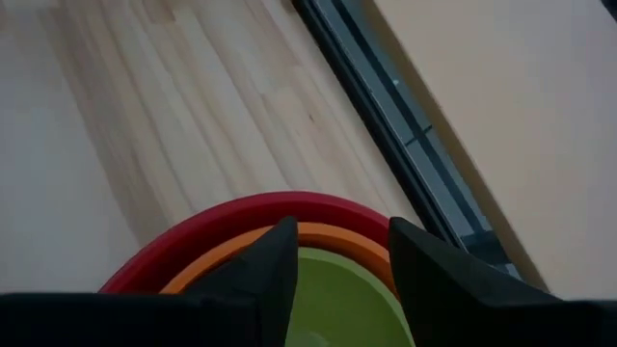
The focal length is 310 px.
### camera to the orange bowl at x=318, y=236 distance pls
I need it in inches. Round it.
Roughly 8 inches.

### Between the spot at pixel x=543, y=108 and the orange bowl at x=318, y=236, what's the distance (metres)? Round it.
Roughly 0.48 metres.

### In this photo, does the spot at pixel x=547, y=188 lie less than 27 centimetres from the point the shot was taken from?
No.

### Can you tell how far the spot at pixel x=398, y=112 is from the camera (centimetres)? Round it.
Roughly 39 centimetres.

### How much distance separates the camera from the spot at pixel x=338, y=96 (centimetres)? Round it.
Roughly 38 centimetres.

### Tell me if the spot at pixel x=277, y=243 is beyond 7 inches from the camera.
No.

